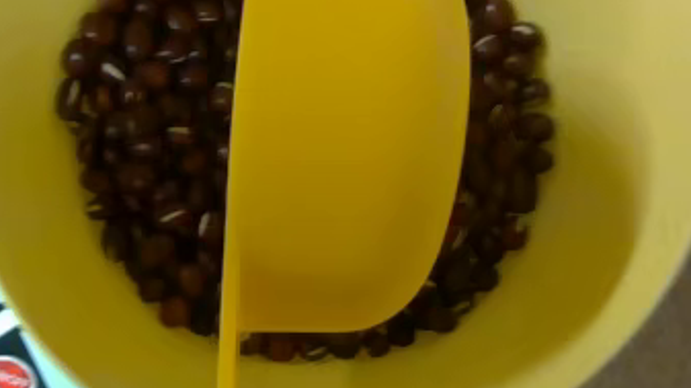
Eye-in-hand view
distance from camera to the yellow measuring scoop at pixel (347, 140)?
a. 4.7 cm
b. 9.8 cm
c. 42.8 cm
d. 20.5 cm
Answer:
b
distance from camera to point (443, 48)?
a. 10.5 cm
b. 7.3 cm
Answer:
a
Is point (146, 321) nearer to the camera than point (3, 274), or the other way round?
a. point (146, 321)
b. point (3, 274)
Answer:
b
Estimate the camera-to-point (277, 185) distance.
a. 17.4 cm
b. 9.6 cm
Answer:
b
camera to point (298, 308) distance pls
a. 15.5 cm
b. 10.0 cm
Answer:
b
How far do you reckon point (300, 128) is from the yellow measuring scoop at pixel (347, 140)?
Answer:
0.7 cm.
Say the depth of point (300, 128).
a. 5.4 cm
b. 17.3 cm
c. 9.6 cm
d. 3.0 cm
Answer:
c
